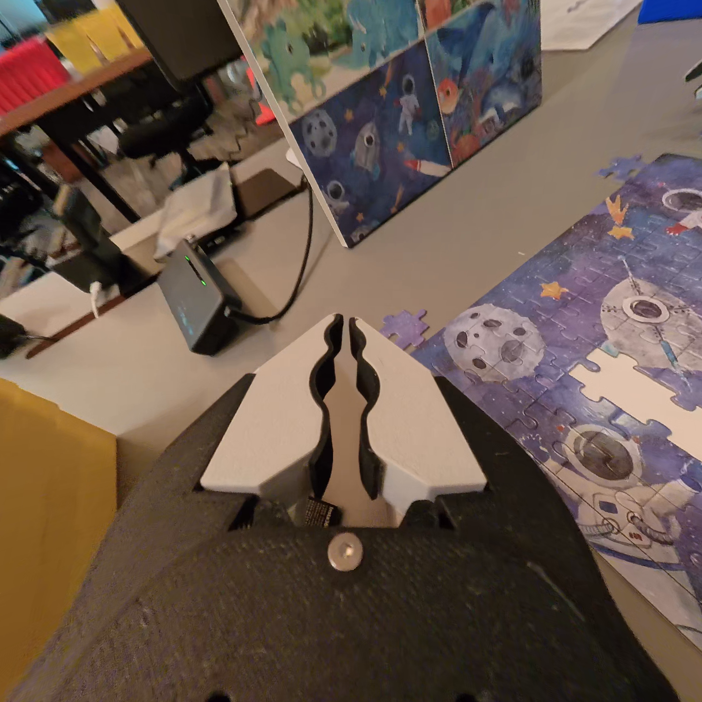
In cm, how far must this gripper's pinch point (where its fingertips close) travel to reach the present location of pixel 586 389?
14.5

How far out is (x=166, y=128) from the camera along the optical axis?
5.027ft

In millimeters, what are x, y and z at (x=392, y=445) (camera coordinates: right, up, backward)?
(10, -24, -73)

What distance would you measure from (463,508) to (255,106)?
3656 mm

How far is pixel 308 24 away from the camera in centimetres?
20.9

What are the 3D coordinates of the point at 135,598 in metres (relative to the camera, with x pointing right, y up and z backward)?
(-0.034, -0.039, -0.046)

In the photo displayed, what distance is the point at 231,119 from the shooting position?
9.075 feet

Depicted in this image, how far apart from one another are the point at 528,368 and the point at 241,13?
294 millimetres

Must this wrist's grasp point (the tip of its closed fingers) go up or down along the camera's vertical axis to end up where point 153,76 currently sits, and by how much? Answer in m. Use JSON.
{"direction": "up", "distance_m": 1.085}

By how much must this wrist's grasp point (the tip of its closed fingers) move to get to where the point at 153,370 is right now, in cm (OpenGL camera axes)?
(-18.2, -3.2, -11.9)

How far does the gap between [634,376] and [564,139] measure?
269 mm

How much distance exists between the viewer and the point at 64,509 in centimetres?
16.8

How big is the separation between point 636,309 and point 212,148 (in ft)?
10.280

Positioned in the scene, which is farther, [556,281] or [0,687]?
[556,281]

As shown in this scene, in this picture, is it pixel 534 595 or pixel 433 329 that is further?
pixel 433 329

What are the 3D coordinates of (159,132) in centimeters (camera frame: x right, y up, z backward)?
(-99.3, 113.5, -152.8)

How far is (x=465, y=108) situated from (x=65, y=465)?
0.446 meters

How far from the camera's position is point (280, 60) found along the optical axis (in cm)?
20.9

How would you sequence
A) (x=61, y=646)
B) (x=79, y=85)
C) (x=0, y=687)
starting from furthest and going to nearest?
(x=79, y=85) → (x=0, y=687) → (x=61, y=646)

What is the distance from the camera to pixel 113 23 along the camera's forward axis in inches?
38.31

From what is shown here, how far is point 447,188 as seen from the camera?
0.306 metres

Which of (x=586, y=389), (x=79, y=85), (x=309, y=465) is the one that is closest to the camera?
(x=309, y=465)

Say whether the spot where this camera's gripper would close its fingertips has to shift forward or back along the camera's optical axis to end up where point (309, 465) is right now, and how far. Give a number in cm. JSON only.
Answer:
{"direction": "back", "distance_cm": 8.4}

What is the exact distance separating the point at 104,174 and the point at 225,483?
13.328 feet

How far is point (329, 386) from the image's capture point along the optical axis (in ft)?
0.335

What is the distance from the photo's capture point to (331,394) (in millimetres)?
214
